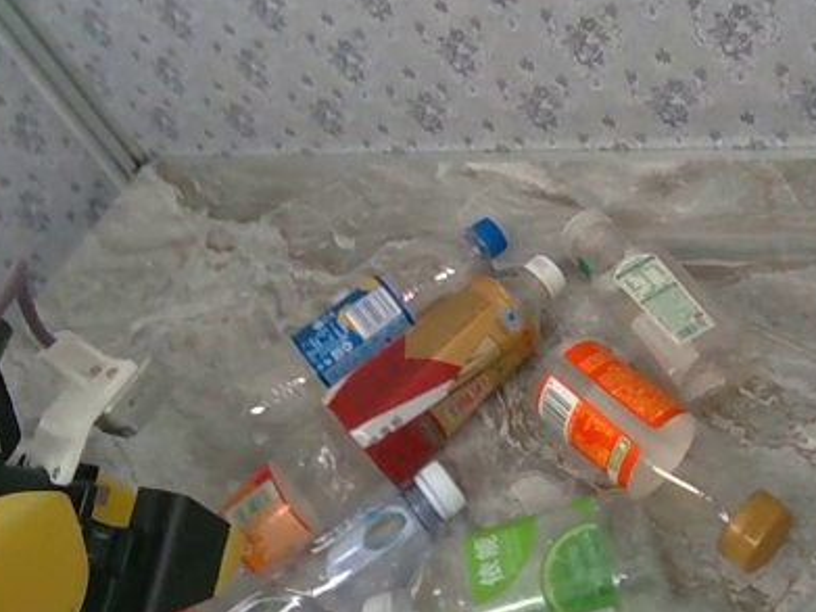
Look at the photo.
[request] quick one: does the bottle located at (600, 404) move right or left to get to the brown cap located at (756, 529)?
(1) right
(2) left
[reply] 1
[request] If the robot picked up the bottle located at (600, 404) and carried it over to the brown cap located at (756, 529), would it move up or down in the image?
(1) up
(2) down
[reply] 2
